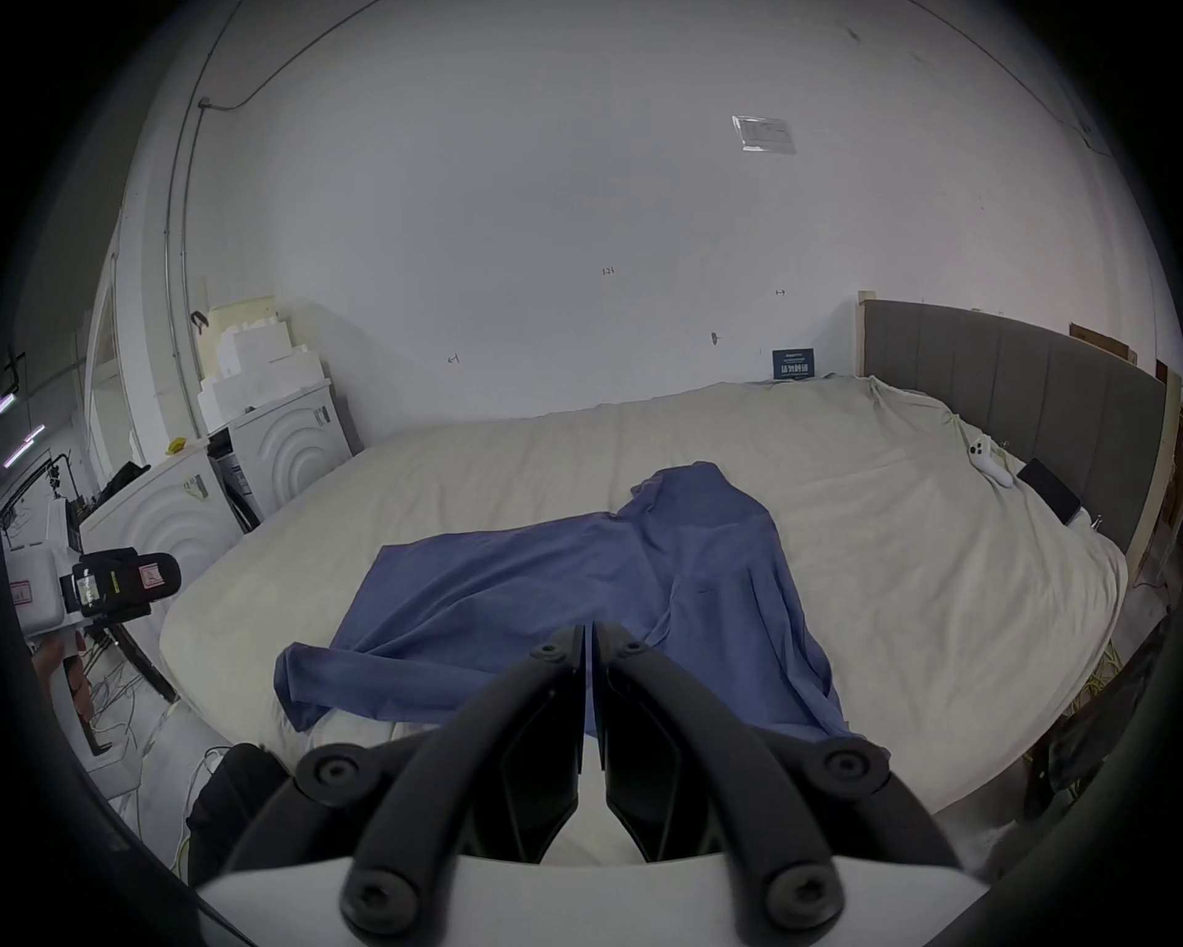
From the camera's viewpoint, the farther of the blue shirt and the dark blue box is the dark blue box.
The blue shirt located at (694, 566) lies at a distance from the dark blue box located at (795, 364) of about 111.2 cm.
